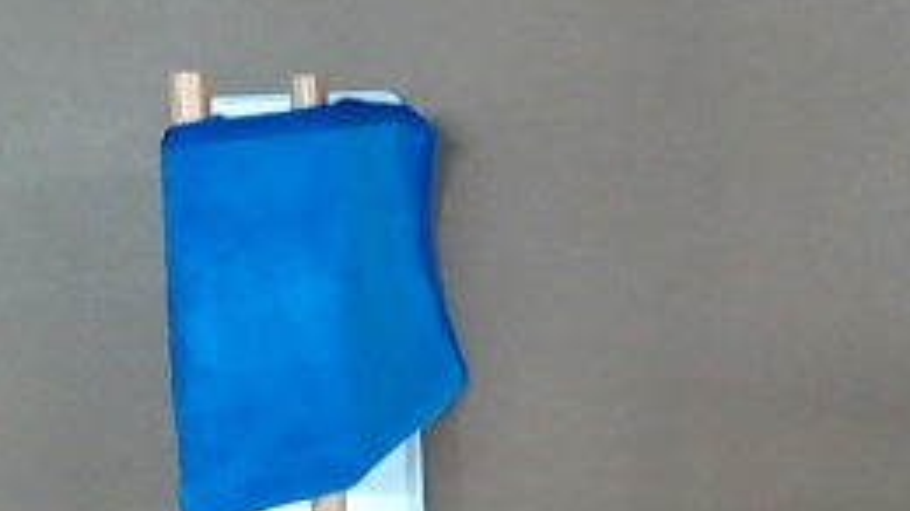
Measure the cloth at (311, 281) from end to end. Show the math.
Actual span ≈ 15.3 cm
Endpoints: (299, 109), (326, 493)
Span in the image = sqrt((326 - 299)^2 + (493 - 109)^2) = 385 px
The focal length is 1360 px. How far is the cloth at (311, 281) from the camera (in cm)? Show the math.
Distance = focal length * actual span / span in the image = 1360 * 15.3 / 385 = 54.0 cm
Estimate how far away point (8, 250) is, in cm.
64.3
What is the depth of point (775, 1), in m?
0.640
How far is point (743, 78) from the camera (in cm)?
64.3
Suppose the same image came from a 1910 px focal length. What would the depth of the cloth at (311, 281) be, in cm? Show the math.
Distance = focal length * actual span / span in the image = 1910 * 15.3 / 385 = 75.9 cm
